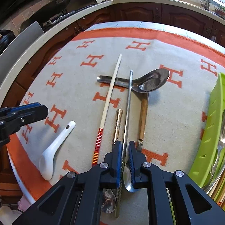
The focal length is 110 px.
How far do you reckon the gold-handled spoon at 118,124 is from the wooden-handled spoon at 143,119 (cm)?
A straight line from the gold-handled spoon at 118,124 to the wooden-handled spoon at 143,119 would be 3.4 cm long.
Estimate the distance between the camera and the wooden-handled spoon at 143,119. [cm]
The camera is separated from the wooden-handled spoon at 143,119 by 13.3 cm.
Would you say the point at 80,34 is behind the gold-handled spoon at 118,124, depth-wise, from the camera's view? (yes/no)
Yes
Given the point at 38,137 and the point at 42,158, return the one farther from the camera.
In terms of distance to the camera, between the point at 38,137 and the point at 42,158 the larger belongs to the point at 38,137.
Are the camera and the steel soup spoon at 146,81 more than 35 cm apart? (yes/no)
No
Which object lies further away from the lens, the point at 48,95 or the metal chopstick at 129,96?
For the point at 48,95 versus the metal chopstick at 129,96, the deeper object is the point at 48,95.
